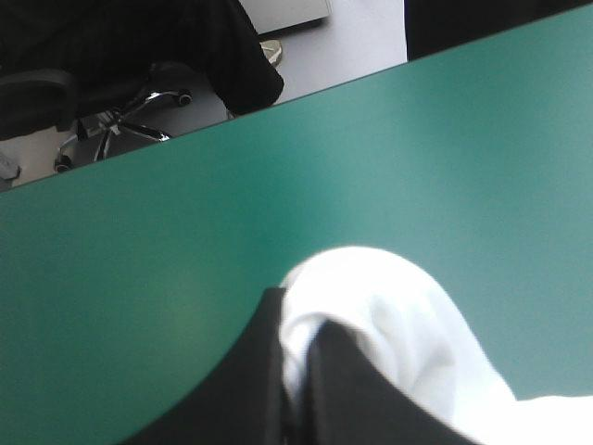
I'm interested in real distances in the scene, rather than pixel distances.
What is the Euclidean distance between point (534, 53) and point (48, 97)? Somewhere around 116.5 cm.
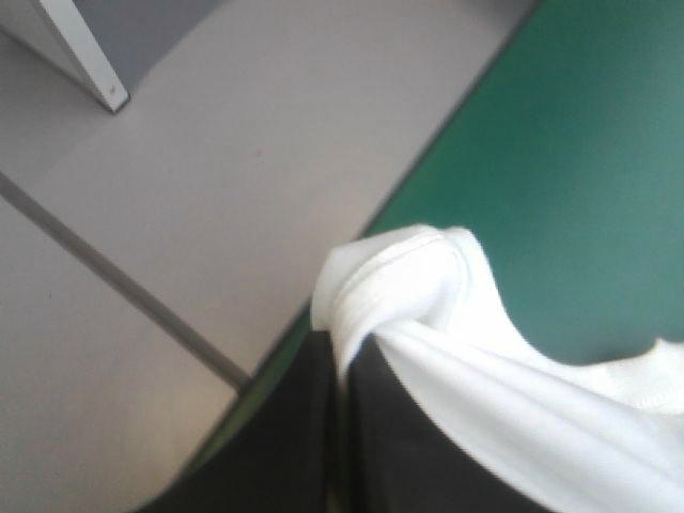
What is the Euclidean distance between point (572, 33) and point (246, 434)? Somewhere around 29.5 cm.
